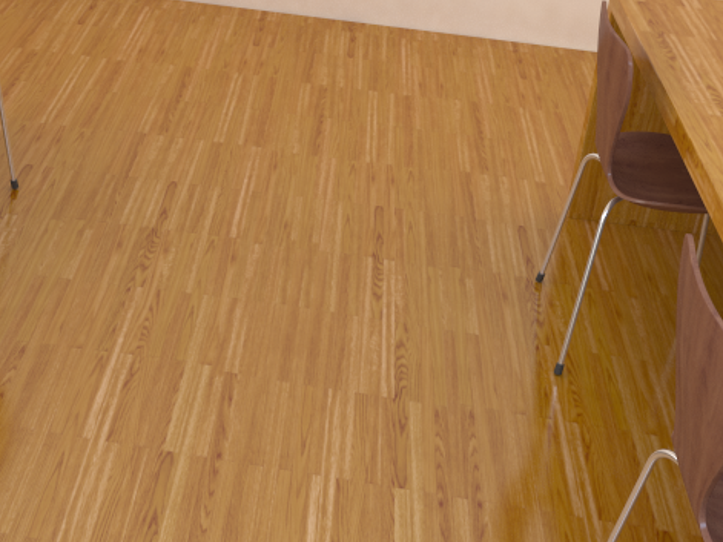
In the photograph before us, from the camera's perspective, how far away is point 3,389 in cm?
254

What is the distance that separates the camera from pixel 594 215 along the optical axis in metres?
3.53

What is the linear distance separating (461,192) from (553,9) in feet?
4.70

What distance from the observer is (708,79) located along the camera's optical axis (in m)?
2.74

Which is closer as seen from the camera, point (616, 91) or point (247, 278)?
point (616, 91)

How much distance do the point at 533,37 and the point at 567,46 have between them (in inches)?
4.9

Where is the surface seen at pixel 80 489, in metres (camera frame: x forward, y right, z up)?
(2.31, -0.48, -0.37)

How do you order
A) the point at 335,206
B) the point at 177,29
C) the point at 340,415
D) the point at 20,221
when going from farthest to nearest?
1. the point at 177,29
2. the point at 335,206
3. the point at 20,221
4. the point at 340,415

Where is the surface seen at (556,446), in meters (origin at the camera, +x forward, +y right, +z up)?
(2.59, 0.37, -0.33)

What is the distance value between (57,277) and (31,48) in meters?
1.45

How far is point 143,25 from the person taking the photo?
4.48 metres

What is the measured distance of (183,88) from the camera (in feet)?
13.2

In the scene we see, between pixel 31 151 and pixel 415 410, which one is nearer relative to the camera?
pixel 415 410

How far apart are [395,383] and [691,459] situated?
3.33 ft

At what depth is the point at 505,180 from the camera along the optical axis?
3700 mm

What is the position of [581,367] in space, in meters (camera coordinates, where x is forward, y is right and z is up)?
(2.86, 0.46, -0.20)

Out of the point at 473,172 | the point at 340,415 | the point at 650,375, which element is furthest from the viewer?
the point at 473,172

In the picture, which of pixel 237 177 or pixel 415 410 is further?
pixel 237 177

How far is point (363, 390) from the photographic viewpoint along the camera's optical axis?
268 cm

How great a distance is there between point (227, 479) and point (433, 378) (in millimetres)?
554

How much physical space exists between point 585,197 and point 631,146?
54 cm

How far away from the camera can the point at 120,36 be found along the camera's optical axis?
4360mm

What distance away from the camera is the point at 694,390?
1716 mm
